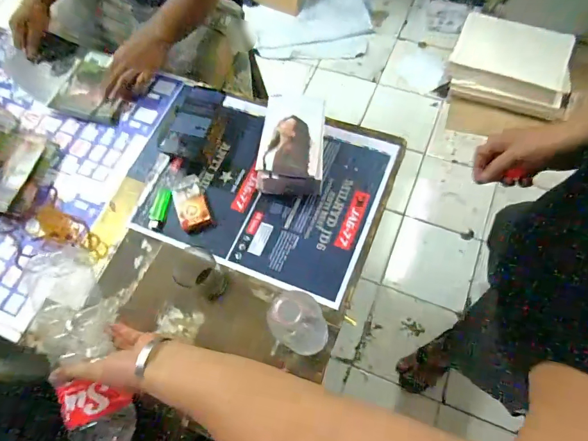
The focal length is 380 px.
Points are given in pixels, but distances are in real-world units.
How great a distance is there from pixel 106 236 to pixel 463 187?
121.5cm

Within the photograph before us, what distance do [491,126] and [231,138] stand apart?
117.6cm

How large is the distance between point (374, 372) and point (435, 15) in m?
1.521

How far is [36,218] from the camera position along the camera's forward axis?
70.5cm

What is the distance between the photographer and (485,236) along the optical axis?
4.263 feet

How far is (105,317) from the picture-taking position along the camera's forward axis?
24.40 inches

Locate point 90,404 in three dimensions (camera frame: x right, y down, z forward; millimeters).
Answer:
(-265, 241, 493)

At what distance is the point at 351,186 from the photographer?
69.6 cm

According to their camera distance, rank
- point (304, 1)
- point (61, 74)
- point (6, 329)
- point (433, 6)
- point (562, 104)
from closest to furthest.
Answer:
1. point (6, 329)
2. point (61, 74)
3. point (562, 104)
4. point (433, 6)
5. point (304, 1)

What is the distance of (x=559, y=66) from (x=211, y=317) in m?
1.535

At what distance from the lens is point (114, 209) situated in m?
0.703

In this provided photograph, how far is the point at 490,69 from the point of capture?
1414 mm

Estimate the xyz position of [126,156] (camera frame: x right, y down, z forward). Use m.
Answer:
(-0.329, -0.124, 0.769)

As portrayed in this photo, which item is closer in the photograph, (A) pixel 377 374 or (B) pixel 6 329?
(B) pixel 6 329

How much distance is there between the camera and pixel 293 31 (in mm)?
1772

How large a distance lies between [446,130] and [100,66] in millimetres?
1228

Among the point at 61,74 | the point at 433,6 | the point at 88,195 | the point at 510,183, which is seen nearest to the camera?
the point at 510,183

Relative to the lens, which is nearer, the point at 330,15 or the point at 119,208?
the point at 119,208

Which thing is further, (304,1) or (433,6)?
(304,1)

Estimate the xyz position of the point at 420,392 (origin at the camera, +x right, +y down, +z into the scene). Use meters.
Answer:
(0.389, 0.526, 1.120)

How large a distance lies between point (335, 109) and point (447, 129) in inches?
18.24

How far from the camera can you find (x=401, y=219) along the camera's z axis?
4.537 ft

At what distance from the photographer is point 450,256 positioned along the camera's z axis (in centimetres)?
130.3
